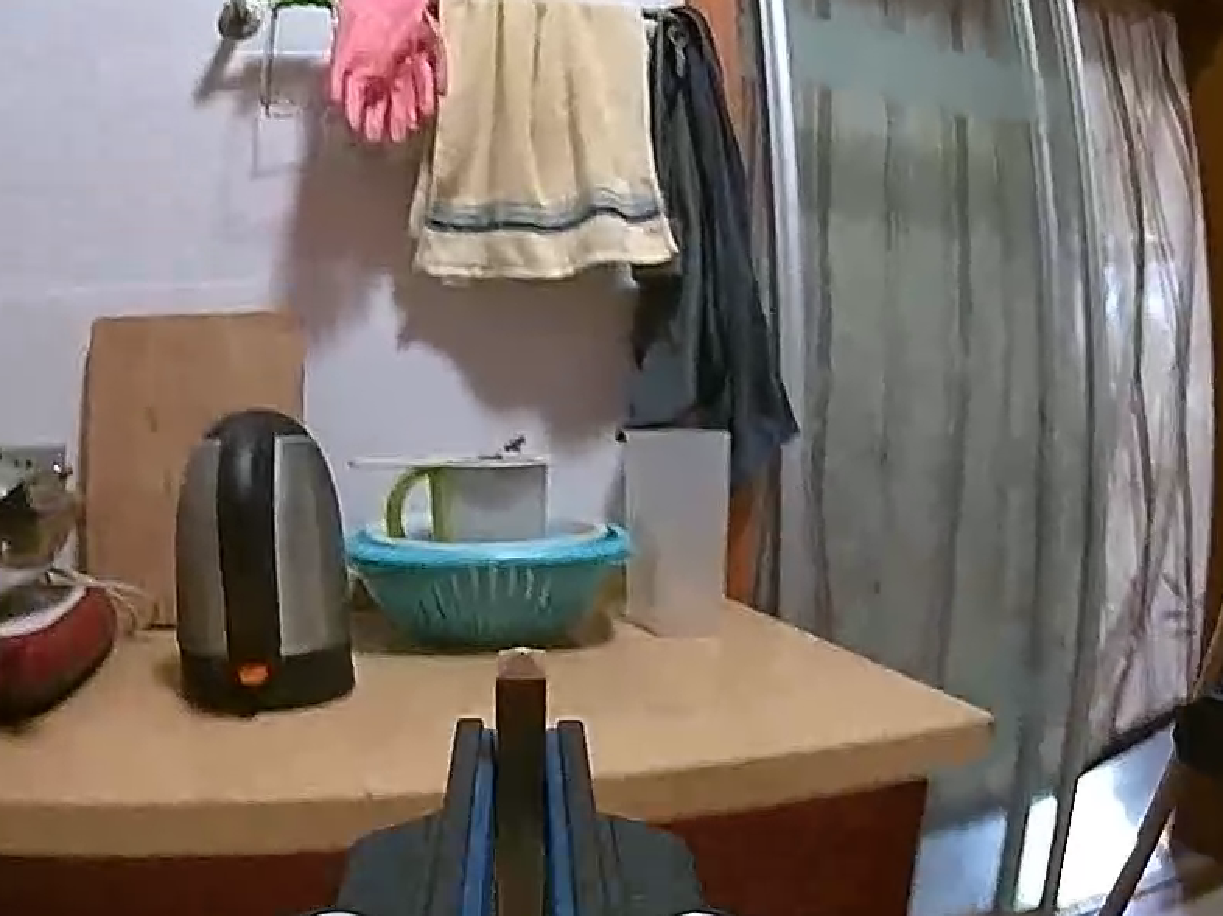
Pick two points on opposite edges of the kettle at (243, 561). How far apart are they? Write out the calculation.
Real size ≈ 13.6 cm
Edges: (175, 564), (345, 557)
Size in pixels = sqrt((345 - 175)^2 + (564 - 557)^2) = 170 px
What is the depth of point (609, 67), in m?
1.046
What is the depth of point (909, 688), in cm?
74.4
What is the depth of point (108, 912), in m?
0.549
